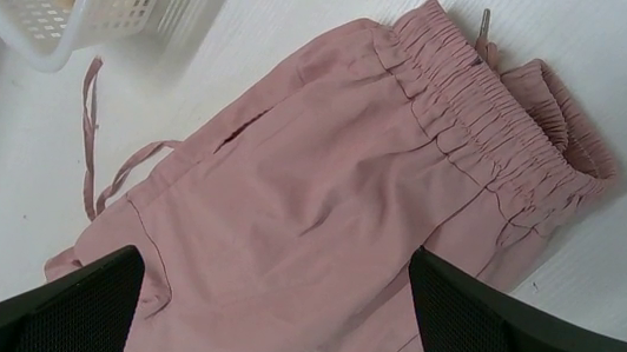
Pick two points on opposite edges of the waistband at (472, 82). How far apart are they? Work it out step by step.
Physical size: about 14.8 cm
Edges: (411, 11), (579, 206)
Size in the image = sqrt((579 - 411)^2 + (206 - 11)^2) = 257 px
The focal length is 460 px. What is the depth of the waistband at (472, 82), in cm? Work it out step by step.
Depth = focal length * physical size / size in the image = 460 * 14.8 / 257 = 26.5 cm
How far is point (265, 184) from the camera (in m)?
0.350
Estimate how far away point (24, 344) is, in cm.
8.5
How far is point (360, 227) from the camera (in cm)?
31.0
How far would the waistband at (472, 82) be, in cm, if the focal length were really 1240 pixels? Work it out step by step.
Depth = focal length * physical size / size in the image = 1240 * 14.8 / 257 = 71.4 cm
